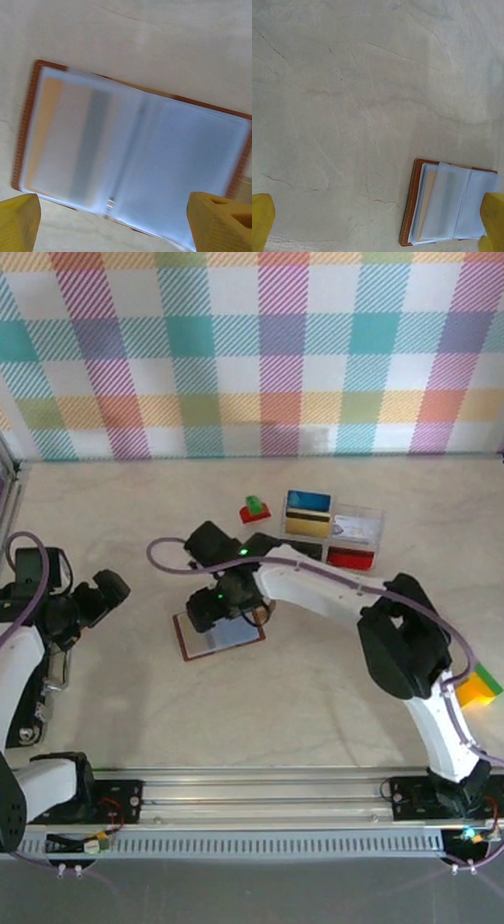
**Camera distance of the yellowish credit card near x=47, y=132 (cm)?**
14.9 centimeters.

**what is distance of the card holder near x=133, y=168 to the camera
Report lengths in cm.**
14.3 centimeters.

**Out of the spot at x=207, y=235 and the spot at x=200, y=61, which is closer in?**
The spot at x=207, y=235.

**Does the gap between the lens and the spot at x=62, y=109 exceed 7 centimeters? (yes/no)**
Yes.

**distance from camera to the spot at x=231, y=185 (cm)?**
14.1 centimeters.

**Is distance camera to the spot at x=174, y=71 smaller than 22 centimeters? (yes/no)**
Yes.

